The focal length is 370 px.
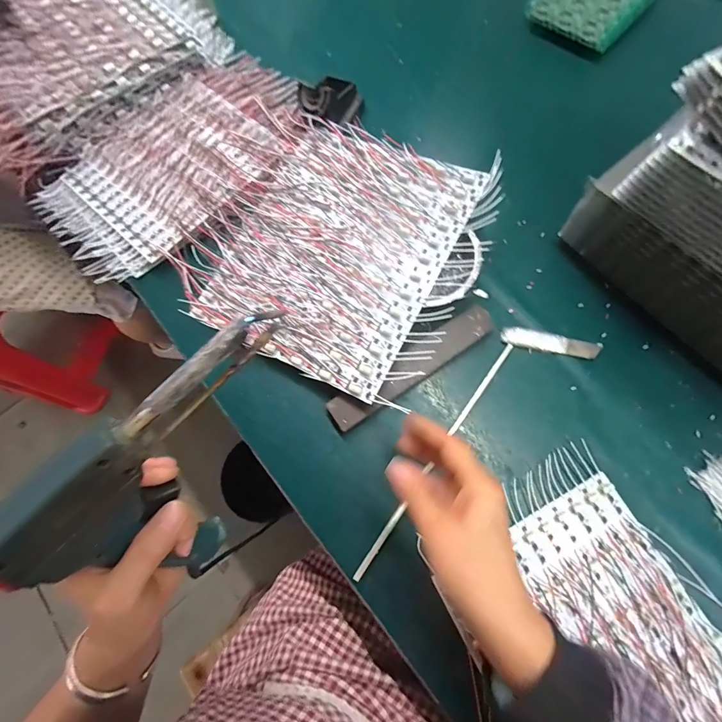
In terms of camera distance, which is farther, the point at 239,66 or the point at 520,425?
the point at 239,66

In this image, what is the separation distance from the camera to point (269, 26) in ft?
2.749

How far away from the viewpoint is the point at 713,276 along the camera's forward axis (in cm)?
34.7

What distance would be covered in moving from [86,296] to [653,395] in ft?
3.237

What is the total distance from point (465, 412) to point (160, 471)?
0.911ft

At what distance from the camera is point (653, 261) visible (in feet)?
1.262

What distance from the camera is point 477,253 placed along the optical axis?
399mm

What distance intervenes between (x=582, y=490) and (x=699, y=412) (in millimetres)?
157

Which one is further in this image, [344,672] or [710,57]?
[344,672]

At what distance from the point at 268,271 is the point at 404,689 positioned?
46.0 cm

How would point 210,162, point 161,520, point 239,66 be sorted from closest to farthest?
point 161,520
point 210,162
point 239,66

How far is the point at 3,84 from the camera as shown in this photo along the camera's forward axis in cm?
45.1

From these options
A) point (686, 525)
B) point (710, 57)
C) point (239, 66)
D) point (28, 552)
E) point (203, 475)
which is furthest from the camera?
point (203, 475)

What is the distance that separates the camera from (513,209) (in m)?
0.473

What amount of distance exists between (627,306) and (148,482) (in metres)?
0.496

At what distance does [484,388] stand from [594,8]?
24.17 inches

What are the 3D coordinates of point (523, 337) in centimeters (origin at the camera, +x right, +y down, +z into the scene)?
(17.8, -2.6, 40.6)

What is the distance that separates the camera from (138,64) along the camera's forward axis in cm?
46.5

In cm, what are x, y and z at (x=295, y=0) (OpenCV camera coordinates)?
(-14.2, -78.2, 80.6)

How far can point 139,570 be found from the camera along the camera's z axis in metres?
0.216

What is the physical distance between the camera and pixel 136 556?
21.7 centimetres

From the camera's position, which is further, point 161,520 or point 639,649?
point 639,649

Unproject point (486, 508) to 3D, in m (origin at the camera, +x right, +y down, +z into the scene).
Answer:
(0.081, 0.095, 0.240)
